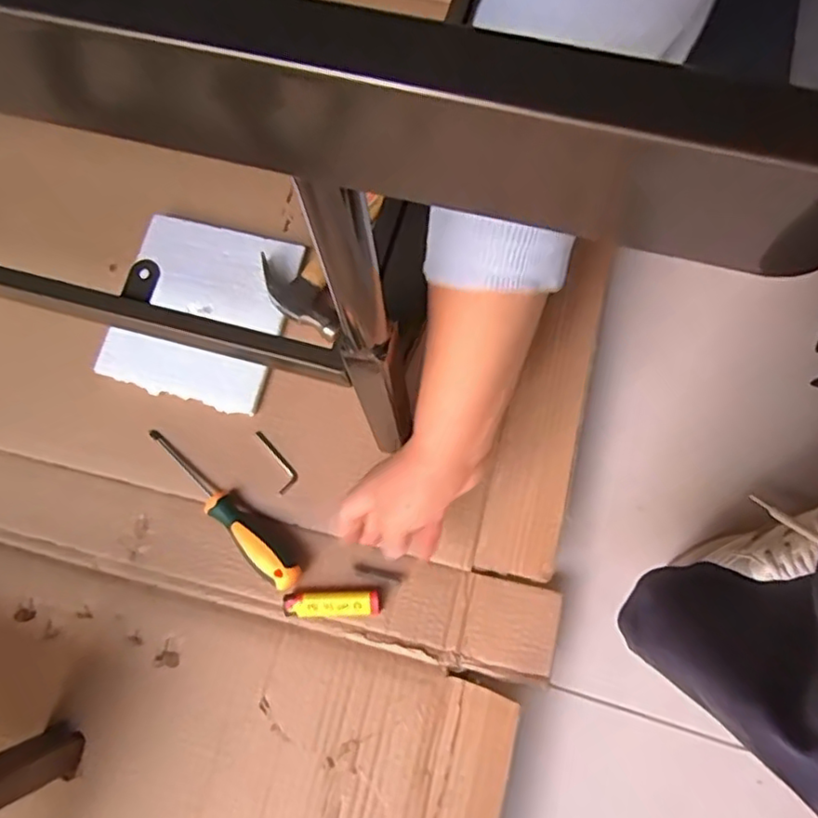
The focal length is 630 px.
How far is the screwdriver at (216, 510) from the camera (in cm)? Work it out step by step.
Edge pixels: (149, 432), (295, 586)
True span across the line of sight ≈ 18.5 cm
Apparent span = sqrt((295 - 149)^2 + (586 - 432)^2) = 212 px
Depth = focal length * true span / apparent span = 630 * 18.5 / 212 = 55.0 cm
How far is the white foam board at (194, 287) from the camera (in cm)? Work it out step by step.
Edge pixels: (222, 227), (171, 395)
True span across the line of sight ≈ 16.8 cm
Apparent span = sqrt((222 - 171)^2 + (395 - 227)^2) = 176 px
Depth = focal length * true span / apparent span = 630 * 16.8 / 176 = 60.1 cm
